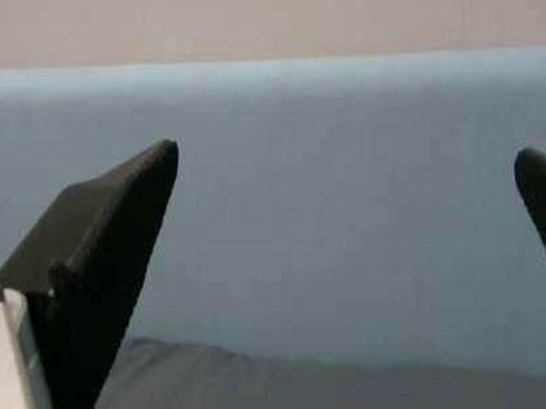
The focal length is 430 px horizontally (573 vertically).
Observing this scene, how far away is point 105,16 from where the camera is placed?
0.820 metres

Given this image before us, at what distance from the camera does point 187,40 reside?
797 mm

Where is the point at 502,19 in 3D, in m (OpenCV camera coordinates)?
(0.383, -0.230, 0.669)

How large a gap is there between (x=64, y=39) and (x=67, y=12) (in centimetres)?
4.0

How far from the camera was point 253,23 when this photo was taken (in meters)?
0.761

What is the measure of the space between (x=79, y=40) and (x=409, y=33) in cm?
62.3

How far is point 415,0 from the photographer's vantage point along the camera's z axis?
0.691 m

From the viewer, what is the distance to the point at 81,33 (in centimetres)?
84.2

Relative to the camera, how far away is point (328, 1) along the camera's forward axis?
722 mm

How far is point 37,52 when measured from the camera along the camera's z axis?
34.51 inches

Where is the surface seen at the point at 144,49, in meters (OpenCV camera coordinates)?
(-0.242, -0.220, 0.823)

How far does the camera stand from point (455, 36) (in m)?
0.694

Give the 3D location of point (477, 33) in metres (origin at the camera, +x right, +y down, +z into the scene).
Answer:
(0.345, -0.215, 0.684)

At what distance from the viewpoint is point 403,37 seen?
0.710 metres
